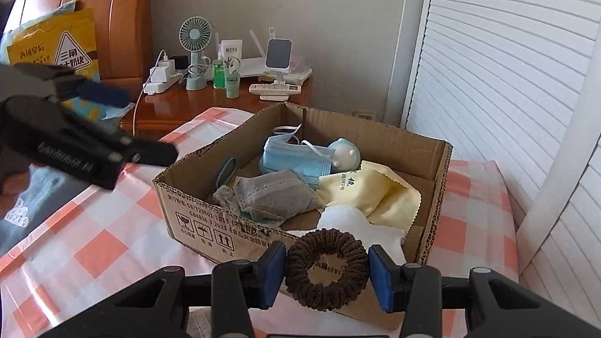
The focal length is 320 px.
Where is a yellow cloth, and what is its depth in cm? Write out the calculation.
Position in the image: (374, 189)
Edge pixels: (328, 175), (418, 209)
Span in pixels = sqrt((418 - 328)**2 + (209 - 175)**2) = 96 px
Actual span ~ 11.0 cm
Distance = focal length * actual span / span in pixels = 320 * 11.0 / 96 = 36.7 cm
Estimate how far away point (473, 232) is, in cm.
35.5
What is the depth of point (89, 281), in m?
0.25
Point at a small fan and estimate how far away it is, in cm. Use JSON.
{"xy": [196, 31], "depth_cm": 76.3}
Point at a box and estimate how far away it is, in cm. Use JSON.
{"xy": [224, 237], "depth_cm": 26.1}
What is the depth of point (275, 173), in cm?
34.2
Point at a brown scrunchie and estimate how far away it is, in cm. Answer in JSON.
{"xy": [306, 250], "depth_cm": 13.6}
